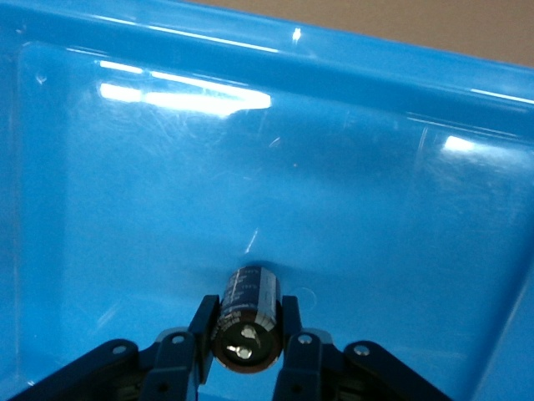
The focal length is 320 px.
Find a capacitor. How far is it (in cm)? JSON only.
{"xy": [247, 337], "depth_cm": 12.6}
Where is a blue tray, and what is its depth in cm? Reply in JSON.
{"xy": [186, 142], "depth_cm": 16.6}
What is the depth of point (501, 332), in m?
0.181
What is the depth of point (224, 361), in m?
0.129
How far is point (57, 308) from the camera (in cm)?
19.7
